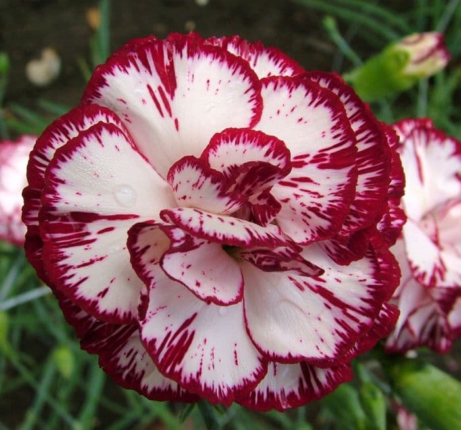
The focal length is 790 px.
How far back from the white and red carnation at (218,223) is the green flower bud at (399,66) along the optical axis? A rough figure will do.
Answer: Around 3 in.
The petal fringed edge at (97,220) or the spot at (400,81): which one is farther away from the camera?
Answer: The spot at (400,81).
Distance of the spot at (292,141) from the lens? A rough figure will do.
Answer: Around 5 in.
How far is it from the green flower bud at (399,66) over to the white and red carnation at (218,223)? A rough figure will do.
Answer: Around 3 in.
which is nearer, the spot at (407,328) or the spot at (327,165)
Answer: The spot at (327,165).
